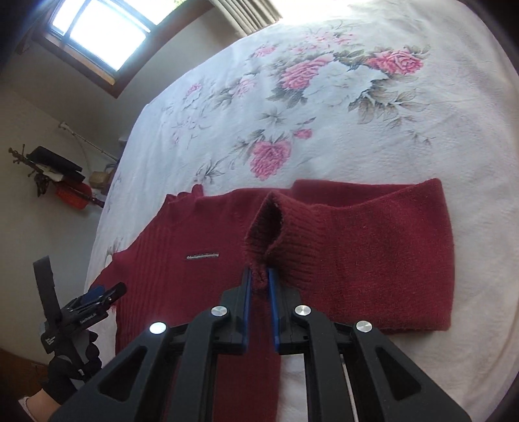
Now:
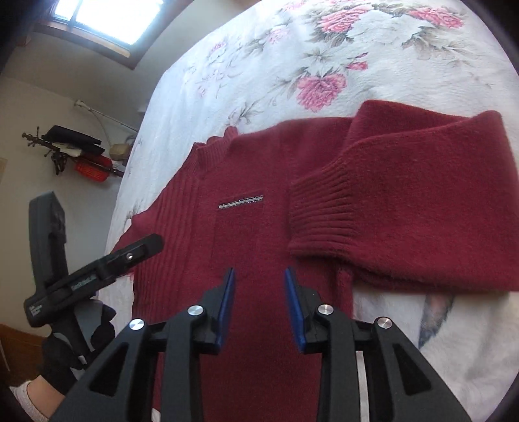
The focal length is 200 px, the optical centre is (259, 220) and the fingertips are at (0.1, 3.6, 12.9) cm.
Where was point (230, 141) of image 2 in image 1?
[195, 200]
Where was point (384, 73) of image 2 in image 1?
[323, 142]
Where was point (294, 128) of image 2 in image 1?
[244, 196]
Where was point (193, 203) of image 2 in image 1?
[166, 251]
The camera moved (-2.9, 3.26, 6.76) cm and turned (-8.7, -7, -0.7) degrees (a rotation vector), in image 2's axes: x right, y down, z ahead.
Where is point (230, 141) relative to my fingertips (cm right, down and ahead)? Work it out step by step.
In image 1: (195, 200)
Lens distortion: too large to triangulate
Depth ≈ 30.4 cm
Right of the camera ≈ -4.8 cm
Down from the camera ≈ -12.9 cm
From the fingertips = (right, down, depth) - fingertips = (-4.8, -12.9, 30.4) - (0.1, 3.6, 12.9) = (-4.9, -16.5, 17.5) cm
Would the fingertips close on that exact spot? no
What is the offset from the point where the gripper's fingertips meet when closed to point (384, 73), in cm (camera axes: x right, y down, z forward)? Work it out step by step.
In image 1: (323, 142)
Lens distortion: too large to triangulate
Depth ≈ 15.6 cm
Right of the camera ≈ 15.2 cm
Down from the camera ≈ -18.0 cm
From the fingertips = (right, down, depth) - fingertips = (15.2, -18.0, 15.6) - (0.1, 3.6, 12.9) = (15.1, -21.6, 2.7) cm
Would the fingertips close on that exact spot? no
